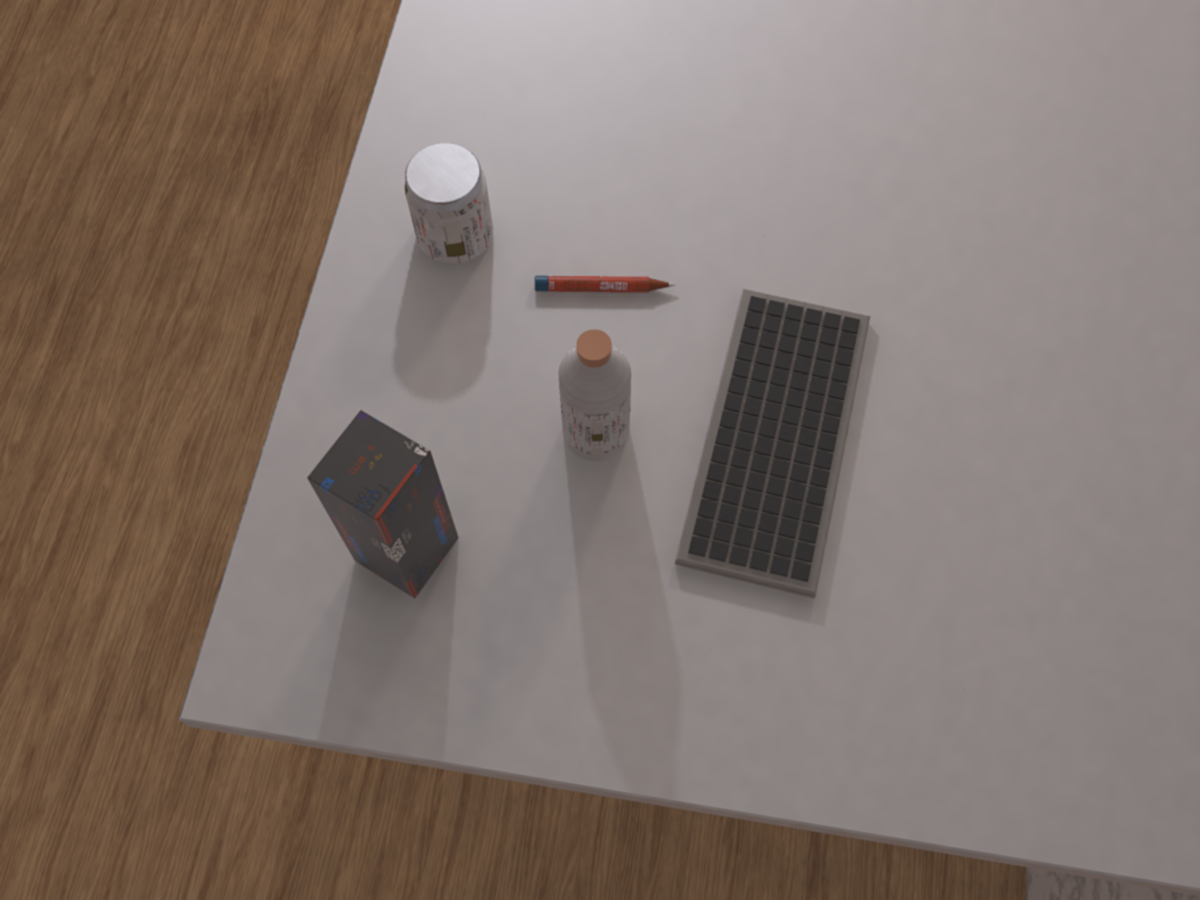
### Does the marker near (598, 284) appear deeper in the image than the box near (386, 502)? Return a boolean.
true

### Does the surface at (771, 419) appear deeper in the image than the surface at (553, 17)? Return a boolean.
false

### Does the surface at (43, 161) appear deeper in the image than the keyboard near (775, 444)? Return a boolean.
true

### Does the surface at (321, 522) appear deeper in the image than the surface at (218, 345)? Return a boolean.
false

### Estimate depth: the jar near (448, 203). In cm, please. Reply in plain English.
115 cm, roughly.

